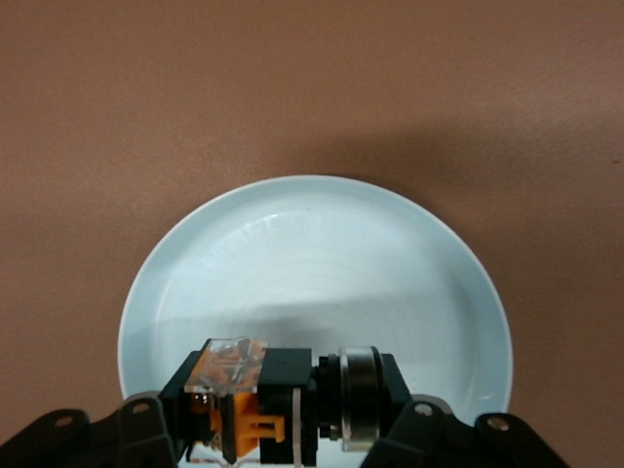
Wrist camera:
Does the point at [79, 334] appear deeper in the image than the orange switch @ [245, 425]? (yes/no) yes
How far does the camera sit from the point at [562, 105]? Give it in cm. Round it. 17
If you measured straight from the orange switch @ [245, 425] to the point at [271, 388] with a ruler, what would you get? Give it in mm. 14
